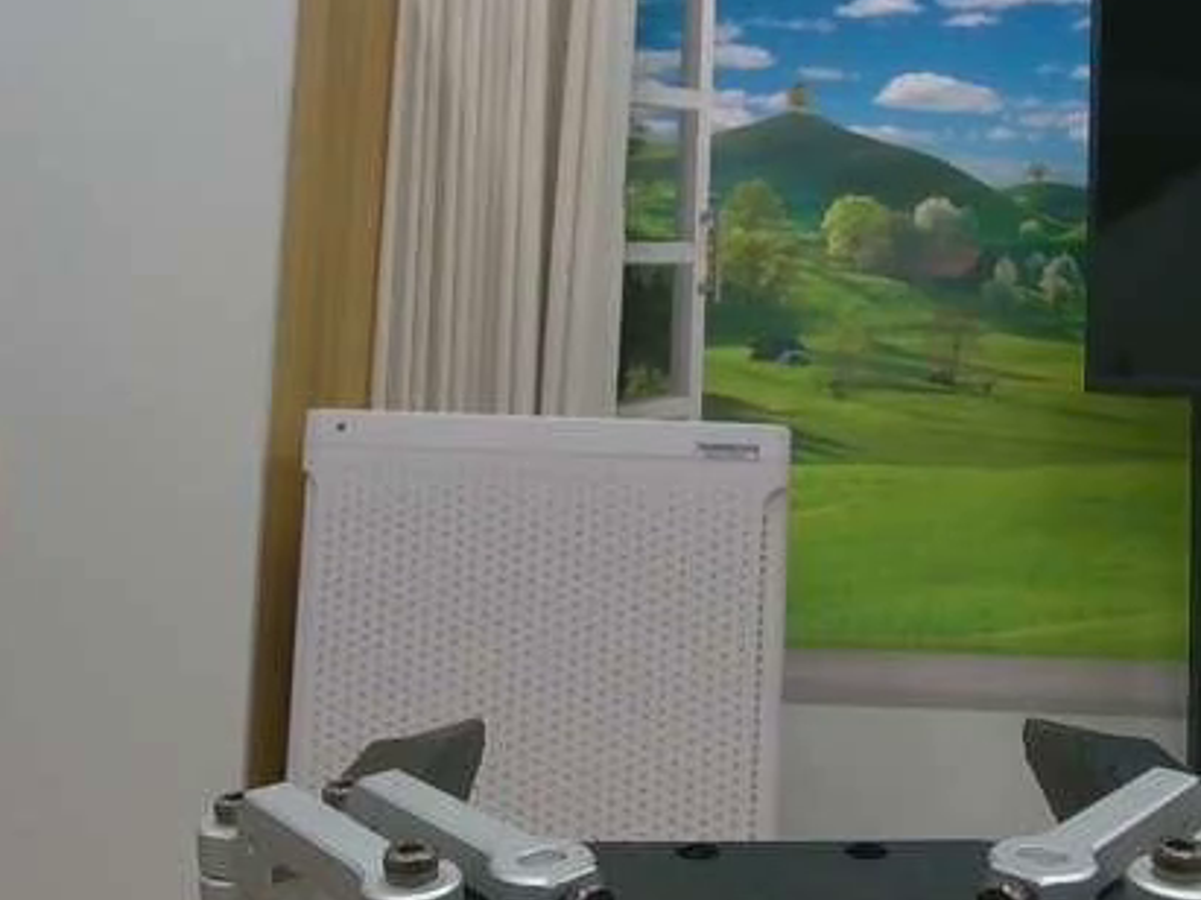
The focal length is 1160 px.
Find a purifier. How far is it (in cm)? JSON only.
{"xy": [542, 620], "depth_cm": 128.1}
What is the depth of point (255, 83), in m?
1.384
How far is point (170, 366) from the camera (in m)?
1.362
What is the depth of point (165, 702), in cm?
133.3
